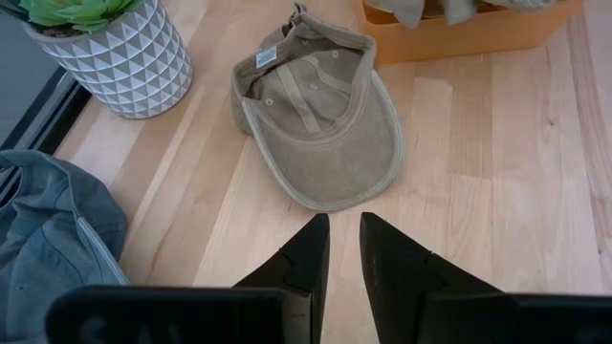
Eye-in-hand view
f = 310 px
Question: What depth does the camera see the loose tan hat near (320, 120) at in inches? Leave out the unit.
Answer: 14.8

